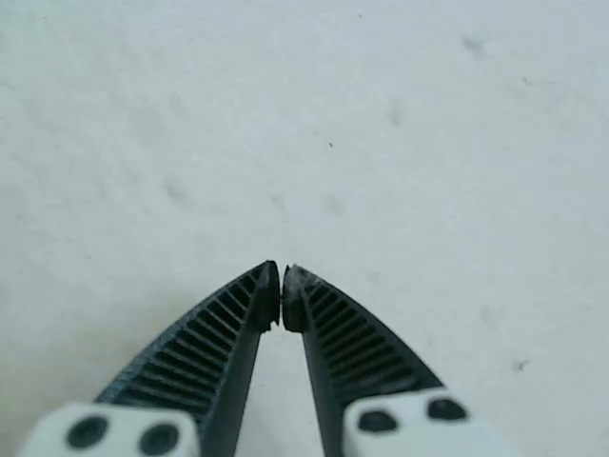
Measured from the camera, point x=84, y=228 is 168 mm away.
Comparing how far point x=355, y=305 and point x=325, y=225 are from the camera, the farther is point x=325, y=225.
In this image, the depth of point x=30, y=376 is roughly 149 mm.
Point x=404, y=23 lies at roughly 226 mm from the camera.
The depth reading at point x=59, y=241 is 165 mm.
